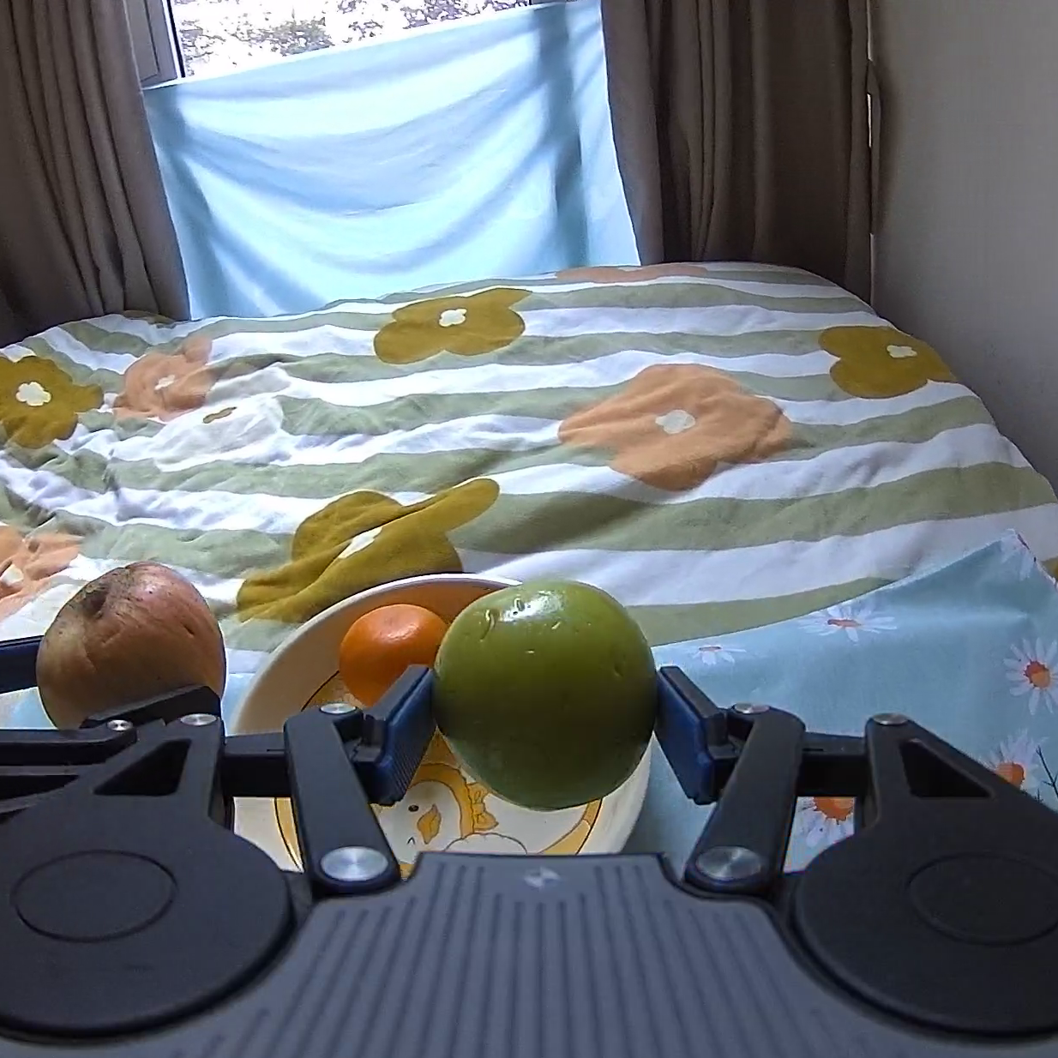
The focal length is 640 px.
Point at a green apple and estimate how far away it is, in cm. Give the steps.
Pixel: (542, 671)
Edges: (434, 695), (655, 695)
Size in pixels = 655 - 434 = 221 px
Physical size: about 4.5 cm
Depth = focal length * physical size / size in pixels = 640 * 4.5 / 221 = 13.0 cm
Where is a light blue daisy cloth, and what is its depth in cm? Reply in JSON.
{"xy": [981, 648], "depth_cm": 29.8}
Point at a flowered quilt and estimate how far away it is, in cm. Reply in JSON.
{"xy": [728, 447], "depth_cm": 73.7}
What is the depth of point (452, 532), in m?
0.66
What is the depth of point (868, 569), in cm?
56.3
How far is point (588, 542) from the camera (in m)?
0.66
